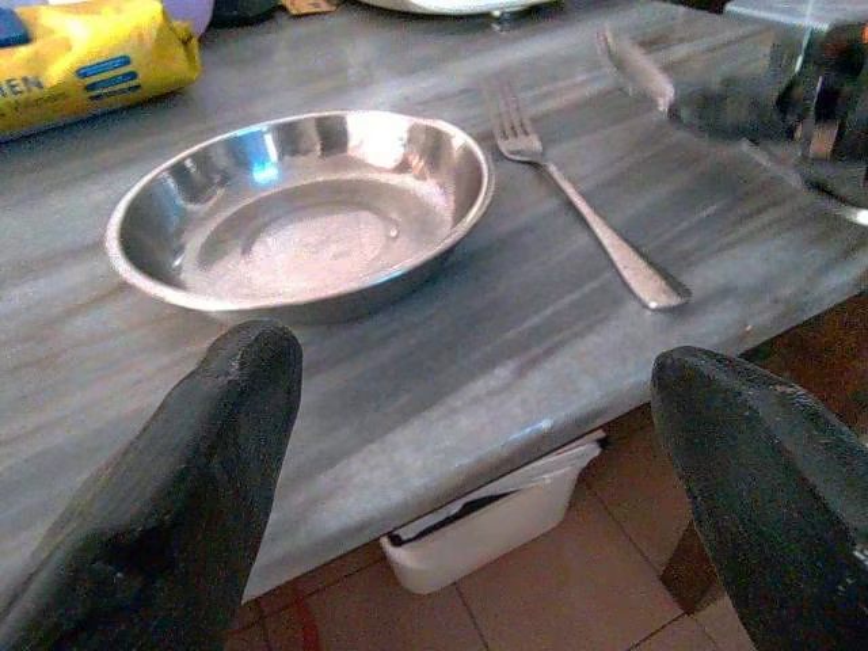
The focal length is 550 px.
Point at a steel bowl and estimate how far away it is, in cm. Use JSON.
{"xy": [312, 217], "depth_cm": 26.4}
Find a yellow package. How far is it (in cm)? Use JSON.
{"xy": [98, 54], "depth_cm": 35.3}
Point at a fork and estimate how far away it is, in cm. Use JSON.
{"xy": [655, 288], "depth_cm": 21.2}
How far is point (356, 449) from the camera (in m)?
0.17
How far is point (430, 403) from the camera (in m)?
0.18
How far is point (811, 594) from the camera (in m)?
0.06
